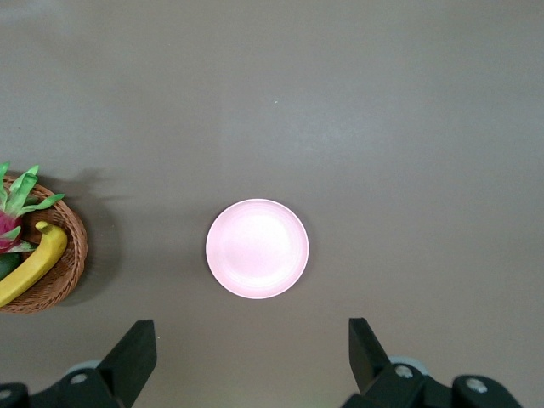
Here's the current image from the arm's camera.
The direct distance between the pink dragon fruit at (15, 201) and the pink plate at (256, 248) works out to 41.6 centimetres.
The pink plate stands 1.7 centimetres high.
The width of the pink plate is 19.7 centimetres.
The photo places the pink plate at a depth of 64.7 centimetres.
